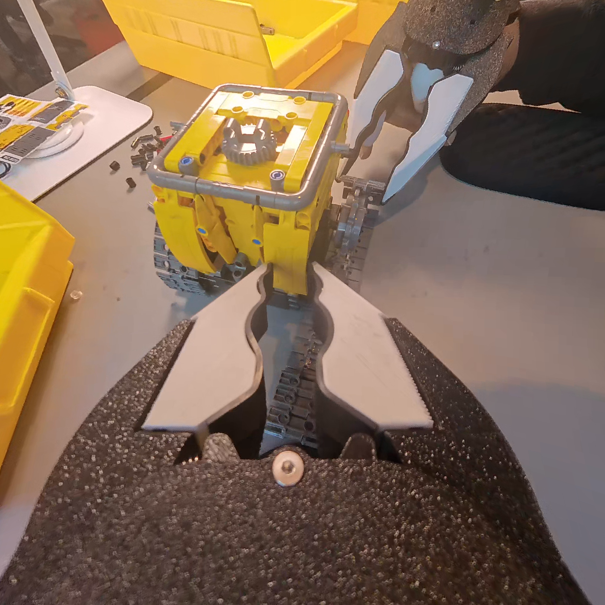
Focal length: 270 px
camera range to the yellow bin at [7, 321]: 17.0 centimetres.
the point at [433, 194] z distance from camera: 27.6 centimetres.
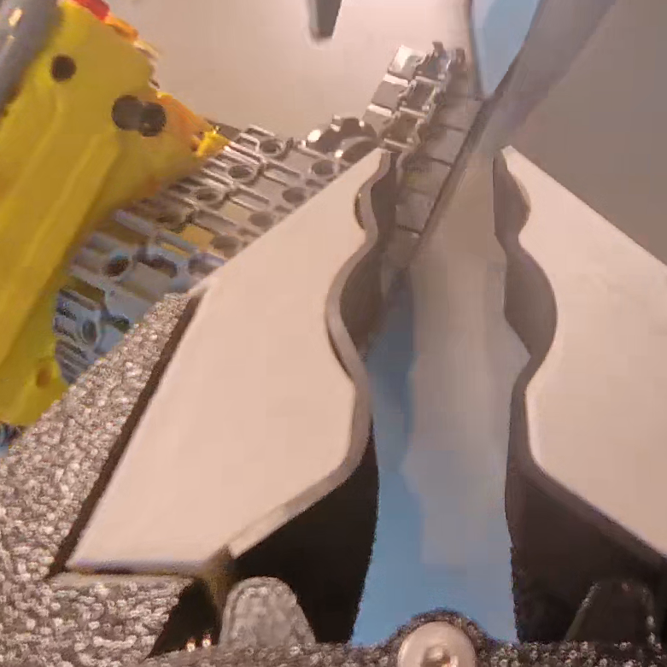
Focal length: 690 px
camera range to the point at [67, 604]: 6.9 centimetres.
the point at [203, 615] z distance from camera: 6.9 centimetres.
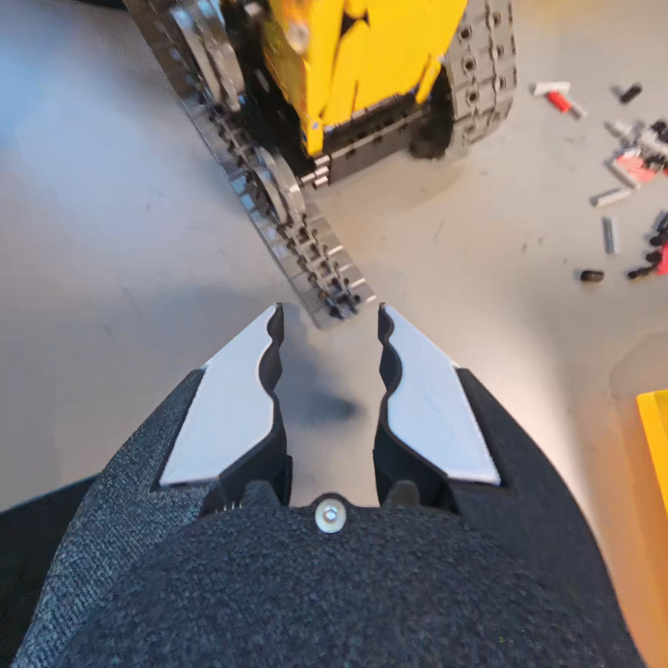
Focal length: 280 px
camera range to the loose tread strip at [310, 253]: 16.8 centimetres.
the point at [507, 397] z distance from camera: 16.4 centimetres.
